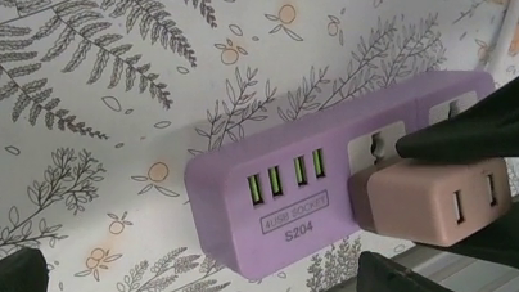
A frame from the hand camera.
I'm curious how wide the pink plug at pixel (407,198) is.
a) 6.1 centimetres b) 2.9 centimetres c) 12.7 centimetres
b) 2.9 centimetres
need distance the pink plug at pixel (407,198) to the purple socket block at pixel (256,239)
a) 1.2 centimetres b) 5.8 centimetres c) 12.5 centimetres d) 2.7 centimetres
b) 5.8 centimetres
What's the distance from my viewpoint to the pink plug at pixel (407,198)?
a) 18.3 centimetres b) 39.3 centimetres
a) 18.3 centimetres
